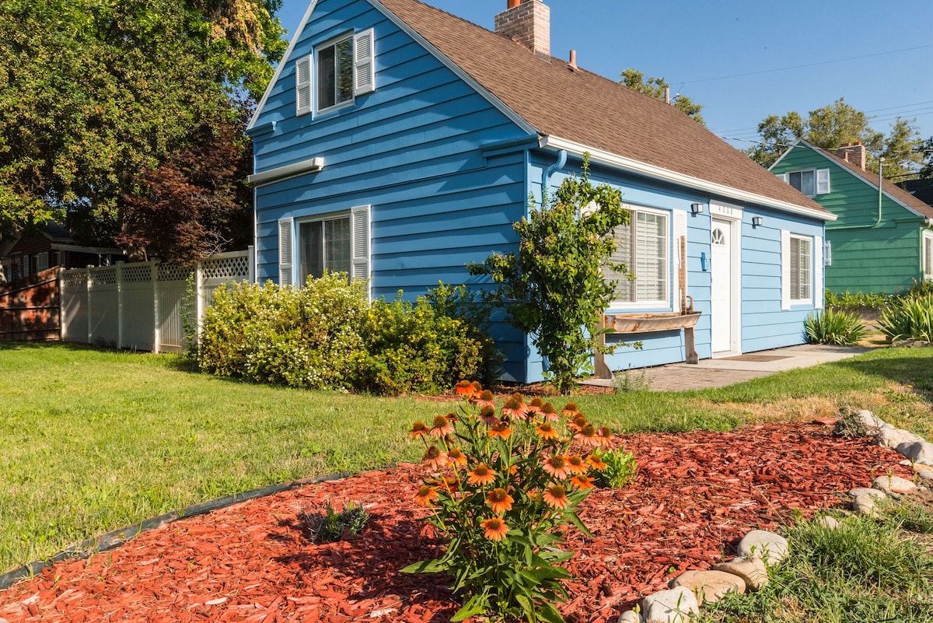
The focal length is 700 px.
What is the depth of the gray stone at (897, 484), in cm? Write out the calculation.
Edges: (873, 483), (916, 487)
Physical span ≈ 23.5 cm
Apparent span = √((916 − 873)² + (487 − 483)²) = 43 px
Depth = focal length × physical span ÷ apparent span = 700 × 23.5 ÷ 43 = 382.6 cm
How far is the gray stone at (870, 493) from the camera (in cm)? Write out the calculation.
Edges: (848, 492), (886, 495)
Physical span ≈ 19.3 cm
Apparent span = √((886 − 848)² + (495 − 492)²) = 38 px
Depth = focal length × physical span ÷ apparent span = 700 × 19.3 ÷ 38 = 355.5 cm
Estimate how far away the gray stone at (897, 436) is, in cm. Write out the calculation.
Edges: (878, 431), (924, 440)
Physical span ≈ 30.9 cm
Apparent span = √((924 − 878)² + (440 − 431)²) = 47 px
Depth = focal length × physical span ÷ apparent span = 700 × 30.9 ÷ 47 = 460.2 cm
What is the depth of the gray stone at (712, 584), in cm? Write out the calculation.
Edges: (669, 586), (746, 586)
Physical span ≈ 28.6 cm
Apparent span = 746 − 669 = 77 px
Depth = focal length × physical span ÷ apparent span = 700 × 28.6 ÷ 77 = 260.0 cm
